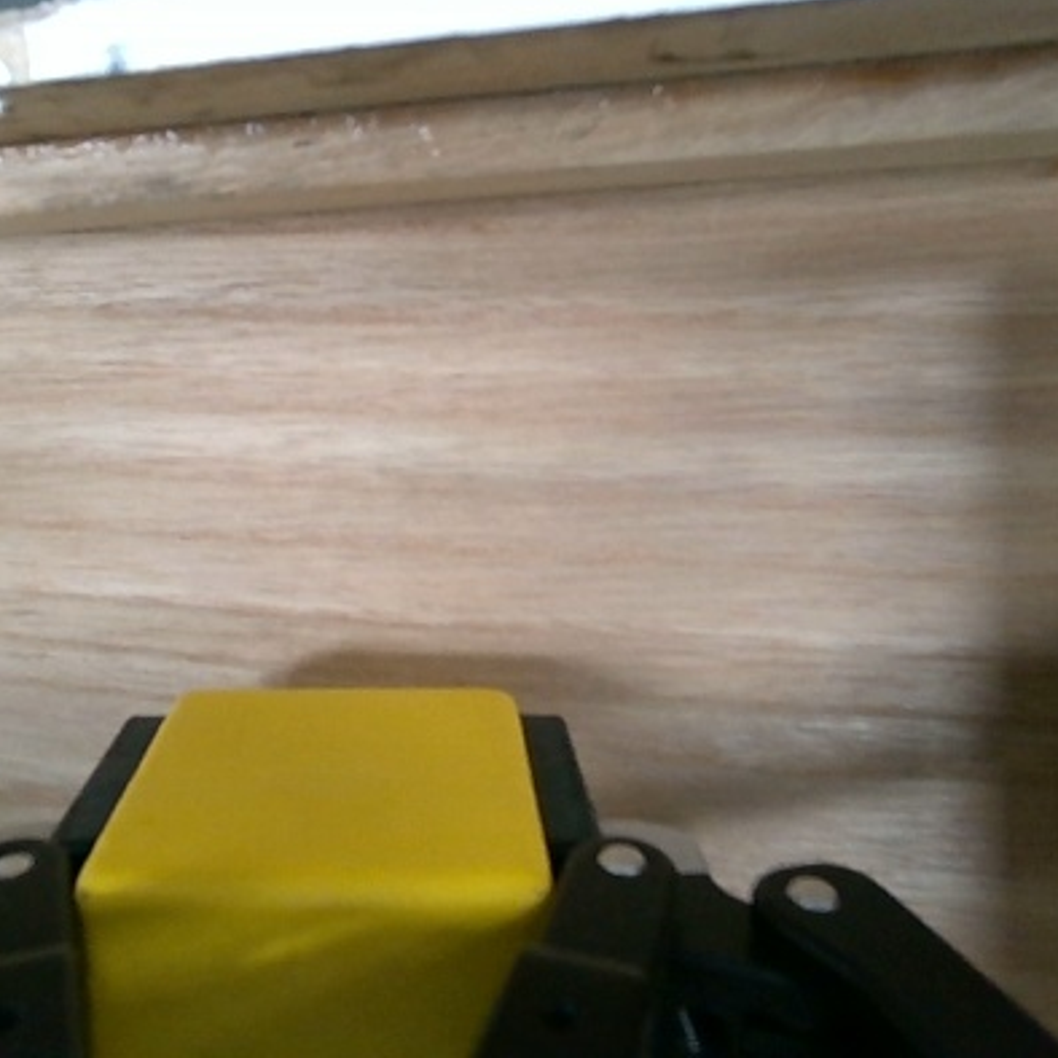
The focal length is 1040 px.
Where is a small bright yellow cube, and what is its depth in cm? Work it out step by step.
Position in the image: (315, 882)
Edge pixels: (81, 874), (549, 874)
Size in pixels = 549 − 81 = 468 px
Real size ≈ 4.7 cm
Depth = focal length × real size ÷ size in pixels = 1040 × 4.7 ÷ 468 = 10.4 cm
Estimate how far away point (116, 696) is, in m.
0.184
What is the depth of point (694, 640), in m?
0.163
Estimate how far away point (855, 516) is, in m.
0.156
